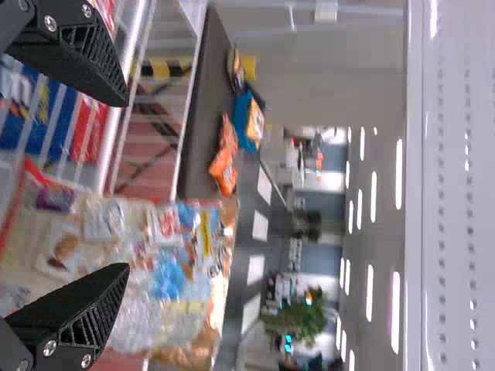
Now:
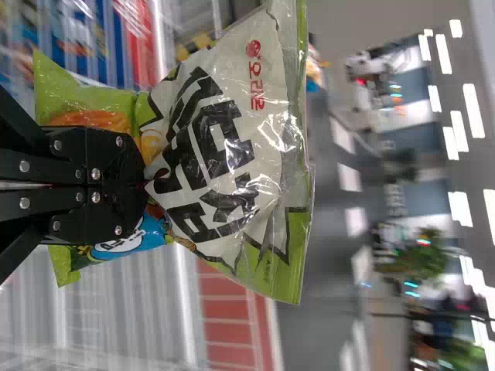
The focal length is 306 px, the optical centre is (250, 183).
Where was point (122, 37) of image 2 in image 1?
[71, 103]
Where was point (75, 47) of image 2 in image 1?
[9, 105]
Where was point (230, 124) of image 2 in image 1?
out of view
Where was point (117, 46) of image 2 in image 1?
[61, 112]
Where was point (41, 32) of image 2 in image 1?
out of view
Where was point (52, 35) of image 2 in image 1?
out of view
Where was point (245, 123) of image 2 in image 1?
out of view
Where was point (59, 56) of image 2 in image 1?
out of view
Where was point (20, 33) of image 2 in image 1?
out of view
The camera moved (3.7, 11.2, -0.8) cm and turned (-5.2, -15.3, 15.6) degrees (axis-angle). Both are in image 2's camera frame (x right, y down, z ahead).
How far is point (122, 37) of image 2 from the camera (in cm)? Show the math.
Same point in image 1: (71, 103)
Lens distortion: small
Without the rotation = (71, 103) rotated by (5.2, 15.3, -15.6) degrees = (148, 120)
Parallax in y = 120 - 37 = 83 px
Pixels from centre = 120 - 183 = -63 px
Depth = (focal length * move down - pixels from centre * move ahead) / parallax = (306 * 11.2 - (-63) * (-0.8)) / 83 = (3427.2 - 50.4) / 83 = 3376.8 / 83 = 40.7 cm
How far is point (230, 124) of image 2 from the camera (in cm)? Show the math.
Same point in image 1: out of view, so can't triangulate
Depth by eye ≈ 15.9 cm
